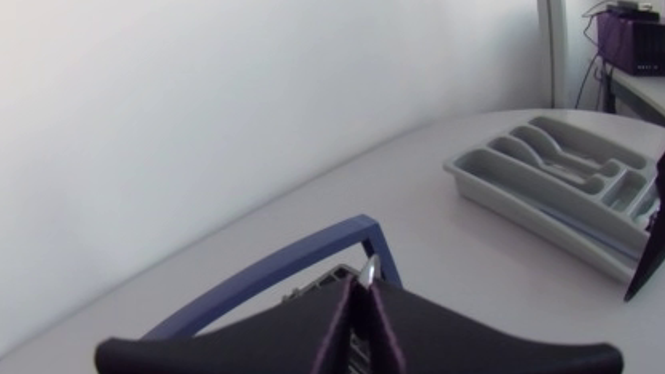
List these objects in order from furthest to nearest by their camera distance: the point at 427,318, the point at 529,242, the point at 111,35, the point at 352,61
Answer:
the point at 352,61 → the point at 111,35 → the point at 529,242 → the point at 427,318

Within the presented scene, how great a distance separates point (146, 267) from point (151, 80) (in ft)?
1.163

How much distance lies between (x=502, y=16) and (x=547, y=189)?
2.350 feet

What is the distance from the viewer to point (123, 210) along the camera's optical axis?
0.589m

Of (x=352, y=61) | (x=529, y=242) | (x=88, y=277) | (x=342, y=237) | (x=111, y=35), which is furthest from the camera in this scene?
(x=352, y=61)

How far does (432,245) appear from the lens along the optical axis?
1.618ft

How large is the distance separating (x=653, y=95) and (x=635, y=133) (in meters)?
0.359

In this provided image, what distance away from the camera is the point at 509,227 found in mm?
477

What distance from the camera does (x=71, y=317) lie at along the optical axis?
545 mm

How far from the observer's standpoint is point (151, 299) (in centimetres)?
54.1

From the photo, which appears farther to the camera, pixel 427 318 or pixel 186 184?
pixel 186 184

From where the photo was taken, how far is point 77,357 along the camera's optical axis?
448mm

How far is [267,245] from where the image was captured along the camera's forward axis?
596 mm

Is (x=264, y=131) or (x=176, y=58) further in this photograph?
(x=264, y=131)

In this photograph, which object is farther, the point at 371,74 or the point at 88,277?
the point at 371,74

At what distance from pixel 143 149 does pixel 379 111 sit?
1.678 ft

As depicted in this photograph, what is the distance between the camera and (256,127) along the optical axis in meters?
0.678

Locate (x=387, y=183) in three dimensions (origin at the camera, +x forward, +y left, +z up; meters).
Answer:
(0.670, -0.102, 0.008)

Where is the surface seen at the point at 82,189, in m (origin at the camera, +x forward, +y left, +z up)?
(0.536, 0.447, -0.001)

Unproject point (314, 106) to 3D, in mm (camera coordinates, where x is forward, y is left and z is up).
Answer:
(727, 39, 165)

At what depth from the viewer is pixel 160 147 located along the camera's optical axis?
23.49 inches

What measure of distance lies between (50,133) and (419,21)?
0.815 metres

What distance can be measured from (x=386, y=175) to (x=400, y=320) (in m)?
0.643
